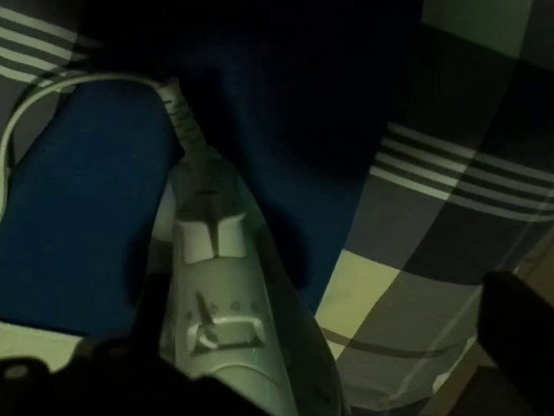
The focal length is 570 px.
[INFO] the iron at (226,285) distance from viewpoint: 19cm
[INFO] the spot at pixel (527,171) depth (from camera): 39cm
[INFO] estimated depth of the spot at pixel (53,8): 29cm
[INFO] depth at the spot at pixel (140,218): 36cm
